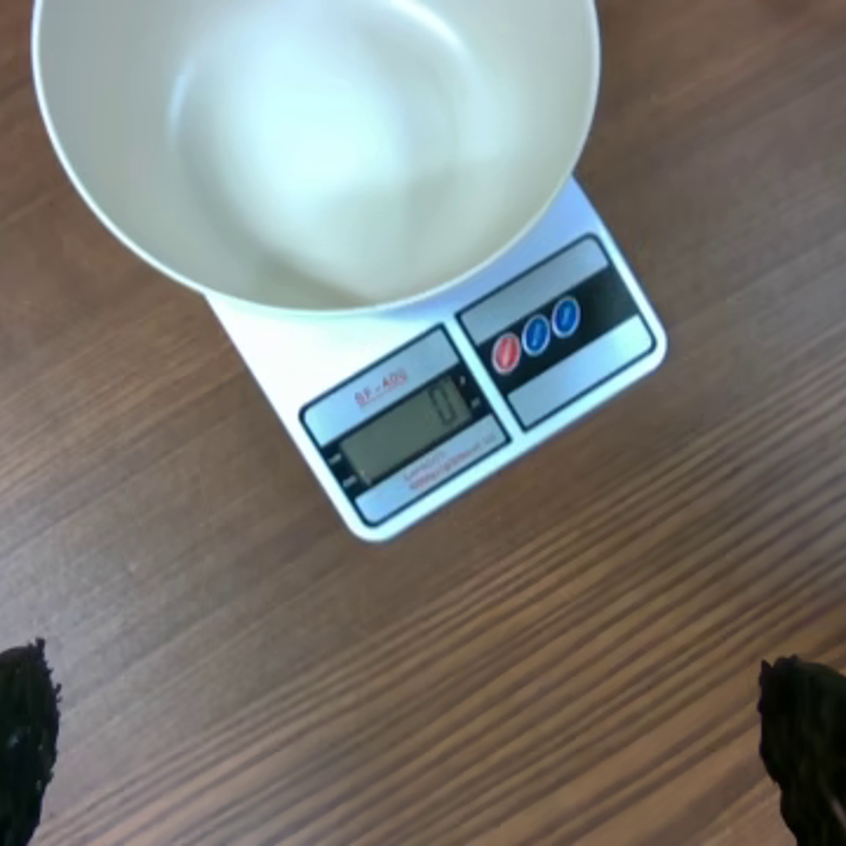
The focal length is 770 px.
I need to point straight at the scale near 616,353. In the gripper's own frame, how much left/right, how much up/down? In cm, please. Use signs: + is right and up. (+7.8, -4.0)
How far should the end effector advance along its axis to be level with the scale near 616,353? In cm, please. 22.4
